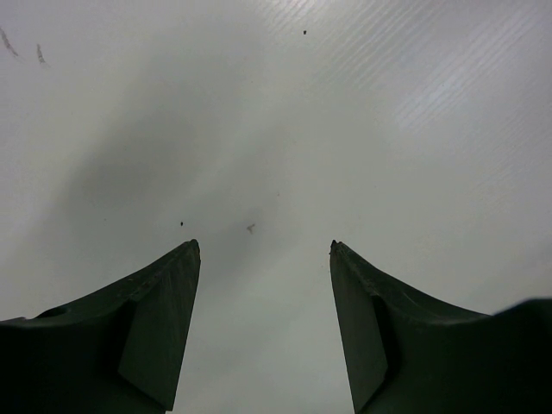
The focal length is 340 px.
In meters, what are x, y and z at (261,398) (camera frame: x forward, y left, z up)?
(0.352, 0.018, -0.200)

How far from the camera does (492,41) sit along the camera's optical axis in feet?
0.688

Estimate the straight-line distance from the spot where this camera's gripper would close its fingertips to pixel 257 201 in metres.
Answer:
0.101

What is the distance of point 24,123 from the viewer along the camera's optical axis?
0.688 feet

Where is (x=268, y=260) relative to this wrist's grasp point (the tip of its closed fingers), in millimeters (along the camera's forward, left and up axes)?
(123, 2, -25)

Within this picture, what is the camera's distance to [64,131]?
214mm

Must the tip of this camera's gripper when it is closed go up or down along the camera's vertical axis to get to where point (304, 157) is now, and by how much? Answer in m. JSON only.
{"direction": "up", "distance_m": 0.053}

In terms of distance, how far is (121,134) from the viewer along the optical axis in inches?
8.55

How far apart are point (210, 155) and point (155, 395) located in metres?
0.159

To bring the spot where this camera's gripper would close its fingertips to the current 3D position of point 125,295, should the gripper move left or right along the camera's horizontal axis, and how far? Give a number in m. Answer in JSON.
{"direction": "left", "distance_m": 0.033}

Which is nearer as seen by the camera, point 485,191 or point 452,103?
point 452,103

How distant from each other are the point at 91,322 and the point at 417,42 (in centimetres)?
22.4

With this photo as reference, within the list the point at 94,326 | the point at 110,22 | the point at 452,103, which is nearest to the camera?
the point at 94,326

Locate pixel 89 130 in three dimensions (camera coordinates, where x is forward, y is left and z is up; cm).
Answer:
(21.5, 12.2, 4.9)

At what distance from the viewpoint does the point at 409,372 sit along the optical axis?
61 mm

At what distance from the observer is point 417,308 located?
0.244 feet

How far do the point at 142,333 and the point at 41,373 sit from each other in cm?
3.4

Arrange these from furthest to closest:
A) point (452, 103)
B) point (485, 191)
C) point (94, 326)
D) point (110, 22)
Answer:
point (485, 191)
point (452, 103)
point (110, 22)
point (94, 326)

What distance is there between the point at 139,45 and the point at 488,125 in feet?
0.769

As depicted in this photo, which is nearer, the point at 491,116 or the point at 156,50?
the point at 156,50

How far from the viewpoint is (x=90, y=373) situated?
0.066m

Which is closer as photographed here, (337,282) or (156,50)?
(337,282)

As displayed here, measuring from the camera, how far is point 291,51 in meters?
0.204

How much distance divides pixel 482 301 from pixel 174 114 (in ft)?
1.017

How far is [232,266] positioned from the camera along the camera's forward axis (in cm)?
27.2

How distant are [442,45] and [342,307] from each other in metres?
0.180

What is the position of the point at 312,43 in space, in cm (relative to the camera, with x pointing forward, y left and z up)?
(20.2, -2.0, 9.9)
